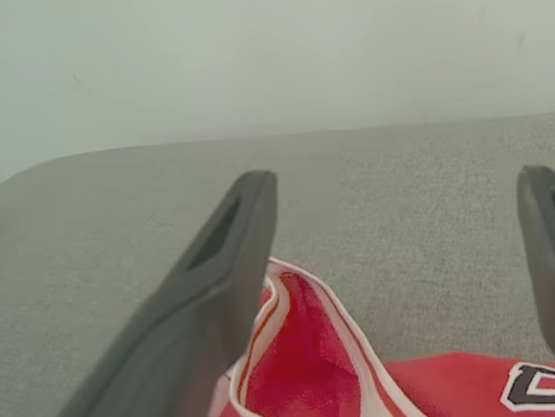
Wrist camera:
the spot at pixel column 254, row 123 camera depth: 75.1 cm
real distance the spot at pixel column 292, row 98 to the spot at pixel column 82, row 319: 37.6 cm
foreground pick, the spot at pixel column 101, row 63 vs the spot at pixel column 272, row 37: The spot at pixel column 272, row 37
distance camera to the spot at pixel column 292, row 98: 70.2 cm
measured depth of the spot at pixel column 294, row 92: 69.6 cm
farther from viewpoint the spot at pixel column 136, row 27 vs the spot at pixel column 82, row 319: The spot at pixel column 136, row 27
the spot at pixel column 254, row 123 / the spot at pixel column 136, row 27 distance: 17.4 cm
